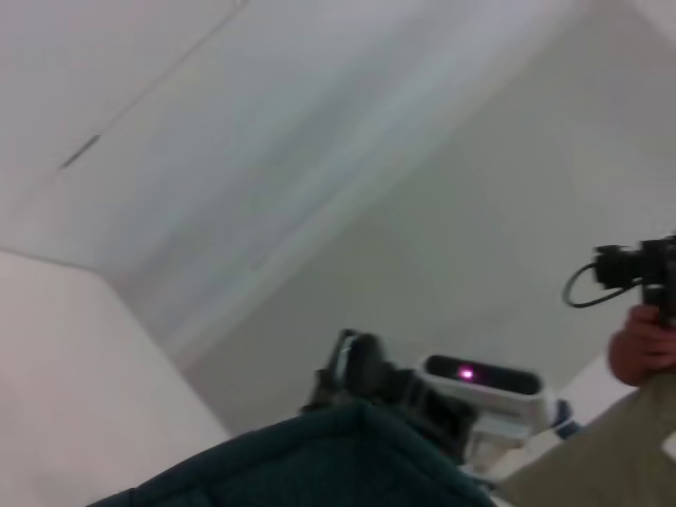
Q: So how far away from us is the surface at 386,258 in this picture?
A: about 157.9 cm
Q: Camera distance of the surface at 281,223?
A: about 116.0 cm
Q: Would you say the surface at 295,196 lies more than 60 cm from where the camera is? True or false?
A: true
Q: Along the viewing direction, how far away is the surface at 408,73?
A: about 98.8 cm
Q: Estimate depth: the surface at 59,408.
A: about 51.2 cm
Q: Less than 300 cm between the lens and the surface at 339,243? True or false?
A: true
